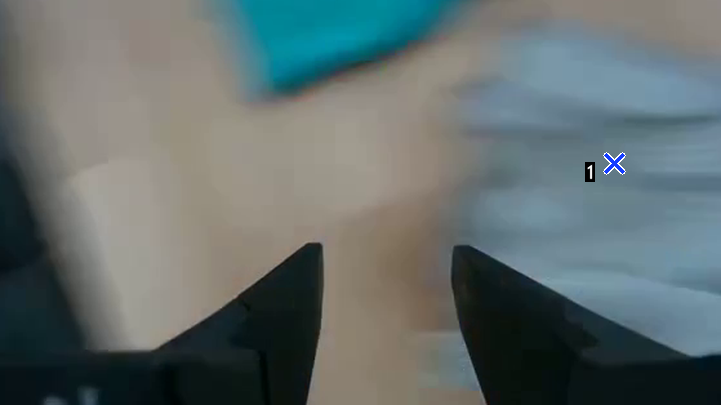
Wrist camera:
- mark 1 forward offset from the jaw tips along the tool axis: 11cm
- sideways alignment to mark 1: 12cm to the right
